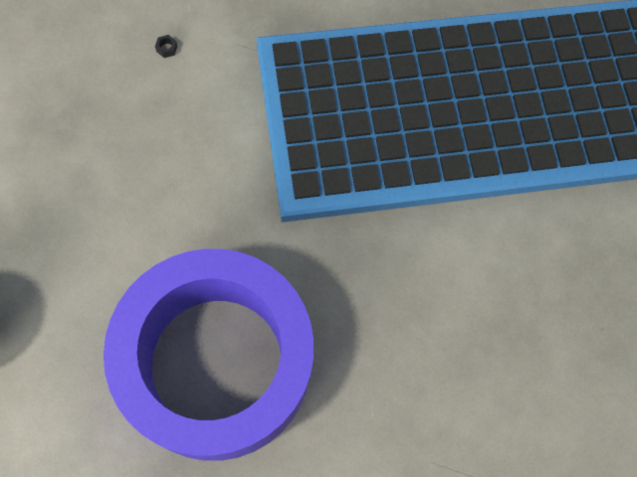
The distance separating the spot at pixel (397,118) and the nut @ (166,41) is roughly 16.6 centimeters.
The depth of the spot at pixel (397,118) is 48.8 centimeters.
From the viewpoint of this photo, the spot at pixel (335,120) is 48.6 centimeters away.
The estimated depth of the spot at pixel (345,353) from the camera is 45.3 centimeters.
